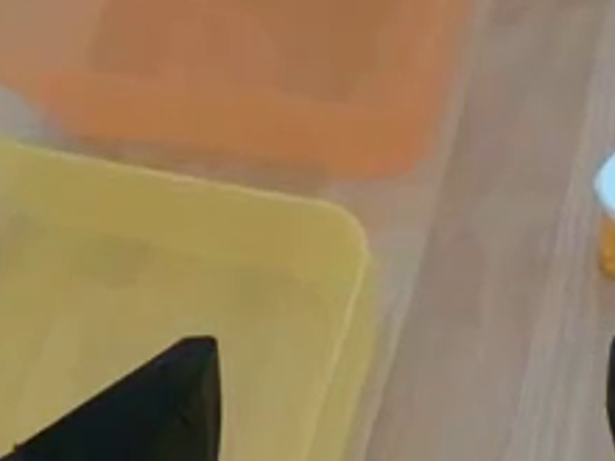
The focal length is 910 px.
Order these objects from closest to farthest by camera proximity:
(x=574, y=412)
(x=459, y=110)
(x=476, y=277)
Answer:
1. (x=574, y=412)
2. (x=476, y=277)
3. (x=459, y=110)

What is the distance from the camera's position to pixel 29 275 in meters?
0.380

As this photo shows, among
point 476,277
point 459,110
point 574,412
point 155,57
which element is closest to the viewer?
point 574,412

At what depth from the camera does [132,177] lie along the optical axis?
0.314m

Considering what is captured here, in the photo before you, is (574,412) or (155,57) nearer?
(574,412)

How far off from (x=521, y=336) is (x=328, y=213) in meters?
0.091

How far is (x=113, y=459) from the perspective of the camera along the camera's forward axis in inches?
2.95

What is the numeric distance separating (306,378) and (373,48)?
14.6 cm

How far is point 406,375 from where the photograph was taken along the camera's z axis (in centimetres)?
33.0

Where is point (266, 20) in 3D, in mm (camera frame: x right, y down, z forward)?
(-18, -94, 408)

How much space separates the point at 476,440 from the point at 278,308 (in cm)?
8.9

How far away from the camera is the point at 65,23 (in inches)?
16.62

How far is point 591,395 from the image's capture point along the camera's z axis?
1.023 feet

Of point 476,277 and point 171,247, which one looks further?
point 171,247

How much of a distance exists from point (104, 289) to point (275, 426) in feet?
0.304

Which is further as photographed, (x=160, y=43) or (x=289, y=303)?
(x=160, y=43)

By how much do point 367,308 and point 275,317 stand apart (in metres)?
0.057

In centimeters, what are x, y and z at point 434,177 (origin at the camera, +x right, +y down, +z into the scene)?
(5.1, -2.1, 35.9)

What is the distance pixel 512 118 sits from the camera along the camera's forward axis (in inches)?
14.23

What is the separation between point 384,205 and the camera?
1.177ft

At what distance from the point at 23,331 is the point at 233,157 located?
111 mm

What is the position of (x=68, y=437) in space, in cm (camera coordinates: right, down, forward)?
(-2.1, 1.8, 8.0)

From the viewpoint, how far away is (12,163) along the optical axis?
1.123 ft
